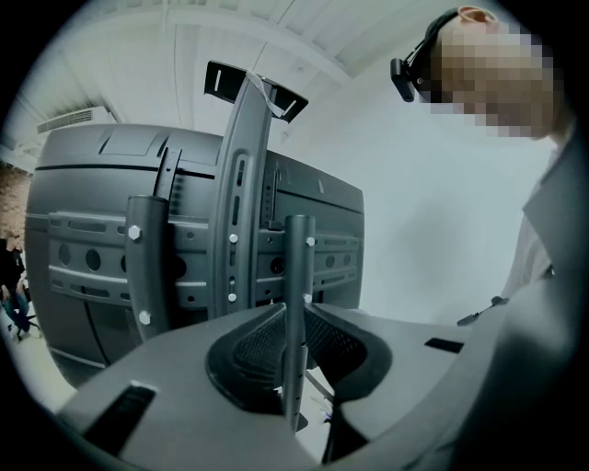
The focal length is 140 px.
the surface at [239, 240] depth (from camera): 8 inches
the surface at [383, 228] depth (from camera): 26 inches
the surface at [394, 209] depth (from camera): 25 inches
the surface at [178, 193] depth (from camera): 9 inches
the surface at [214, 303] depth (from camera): 7 inches
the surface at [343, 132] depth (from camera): 37 inches
